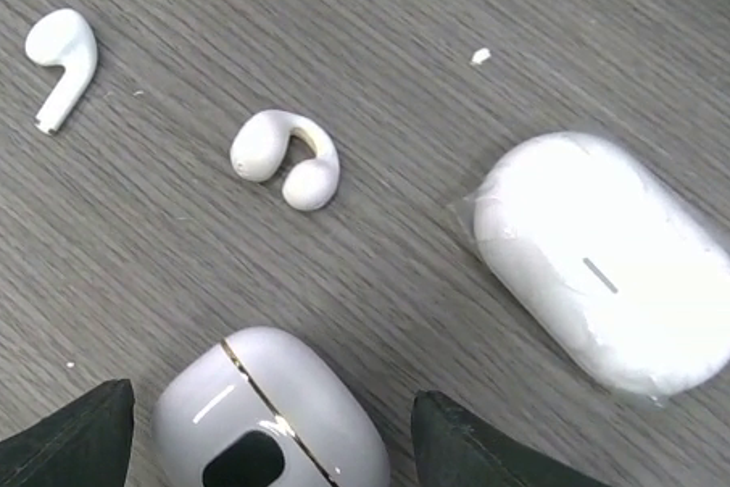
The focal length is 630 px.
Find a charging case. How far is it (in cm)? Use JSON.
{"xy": [585, 236], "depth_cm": 13.5}
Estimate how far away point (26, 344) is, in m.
0.166
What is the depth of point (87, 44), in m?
0.165
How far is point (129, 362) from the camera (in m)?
0.163
